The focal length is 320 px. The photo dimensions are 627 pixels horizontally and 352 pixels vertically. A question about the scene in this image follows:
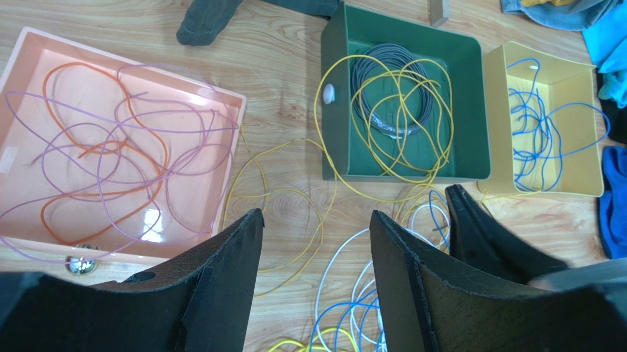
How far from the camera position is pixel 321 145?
1.212 feet

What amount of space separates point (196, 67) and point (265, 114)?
8.5 cm

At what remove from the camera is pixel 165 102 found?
0.31 meters

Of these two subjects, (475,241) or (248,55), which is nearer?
(475,241)

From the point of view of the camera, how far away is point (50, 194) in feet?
0.89

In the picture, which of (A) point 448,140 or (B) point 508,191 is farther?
(A) point 448,140

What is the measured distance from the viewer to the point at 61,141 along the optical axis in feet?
0.91

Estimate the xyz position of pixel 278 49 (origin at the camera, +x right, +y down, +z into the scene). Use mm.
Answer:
(-45, -149, 366)

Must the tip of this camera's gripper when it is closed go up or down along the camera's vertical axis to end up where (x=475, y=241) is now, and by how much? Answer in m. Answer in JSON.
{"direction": "down", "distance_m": 0.025}

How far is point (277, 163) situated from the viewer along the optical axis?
13.75 inches

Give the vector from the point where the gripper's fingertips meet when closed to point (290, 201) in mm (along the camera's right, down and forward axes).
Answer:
(-29, 5, 200)

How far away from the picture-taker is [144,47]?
1.033 ft

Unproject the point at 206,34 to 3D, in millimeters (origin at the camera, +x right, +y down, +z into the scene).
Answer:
(-103, -134, 293)

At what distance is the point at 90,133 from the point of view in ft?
0.94

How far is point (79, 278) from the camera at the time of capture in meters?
0.27

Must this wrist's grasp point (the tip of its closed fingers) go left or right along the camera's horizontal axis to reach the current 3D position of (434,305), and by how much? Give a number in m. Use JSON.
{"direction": "right", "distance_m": 0.026}

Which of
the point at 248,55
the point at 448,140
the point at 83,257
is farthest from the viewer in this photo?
the point at 448,140

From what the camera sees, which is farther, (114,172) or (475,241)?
(114,172)

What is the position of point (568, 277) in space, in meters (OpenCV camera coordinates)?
(0.130, 0.051, 0.162)

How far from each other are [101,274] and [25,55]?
0.20m

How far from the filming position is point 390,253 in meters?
0.11

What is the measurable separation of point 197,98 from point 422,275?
1.004 feet

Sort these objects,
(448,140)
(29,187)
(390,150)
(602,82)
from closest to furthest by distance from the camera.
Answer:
(29,187) → (390,150) → (448,140) → (602,82)

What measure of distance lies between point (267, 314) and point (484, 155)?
1.023ft

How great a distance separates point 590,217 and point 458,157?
302 mm

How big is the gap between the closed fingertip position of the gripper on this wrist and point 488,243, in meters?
0.14

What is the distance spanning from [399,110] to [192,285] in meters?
0.36
